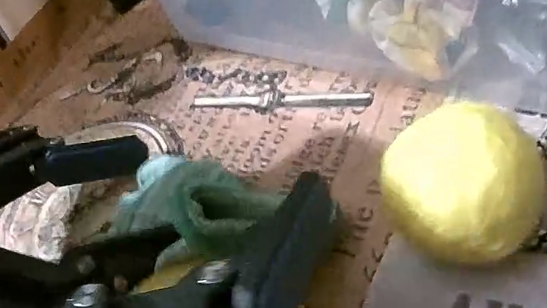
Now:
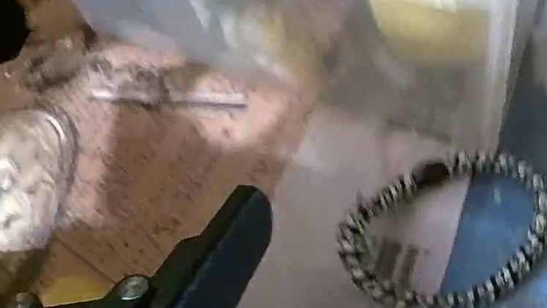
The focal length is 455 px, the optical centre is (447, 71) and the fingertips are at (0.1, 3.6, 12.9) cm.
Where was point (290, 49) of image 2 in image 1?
[416, 39]
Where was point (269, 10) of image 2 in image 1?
out of view
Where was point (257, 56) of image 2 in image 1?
[381, 50]
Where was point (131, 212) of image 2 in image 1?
[255, 209]
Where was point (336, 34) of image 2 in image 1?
[464, 23]
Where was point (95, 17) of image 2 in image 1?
[190, 27]
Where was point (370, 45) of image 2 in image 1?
[498, 33]
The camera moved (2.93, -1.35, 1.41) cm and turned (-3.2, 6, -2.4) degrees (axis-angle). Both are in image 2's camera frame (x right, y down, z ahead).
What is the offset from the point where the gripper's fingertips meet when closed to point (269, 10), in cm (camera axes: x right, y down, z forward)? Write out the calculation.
In image 1: out of view, so can't triangulate
Depth ≈ 13.8 cm
Right of the camera ≈ -5.7 cm
Down from the camera ≈ -2.0 cm
From the fingertips = (right, down, depth) - fingertips = (-5.7, -2.0, 13.8) - (0.1, 3.6, 12.9) = (-5.8, -5.6, 0.9) cm
Between the fingers? no
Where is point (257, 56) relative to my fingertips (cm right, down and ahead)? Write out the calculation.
In image 1: (381, 50)
Lens distortion: too large to triangulate
Depth ≈ 16.6 cm
Right of the camera ≈ -7.4 cm
Down from the camera ≈ -0.6 cm
From the fingertips = (right, down, depth) - fingertips = (-7.4, -0.6, 16.6) - (0.1, 3.6, 12.9) = (-7.5, -4.2, 3.7) cm
Between the fingers? no
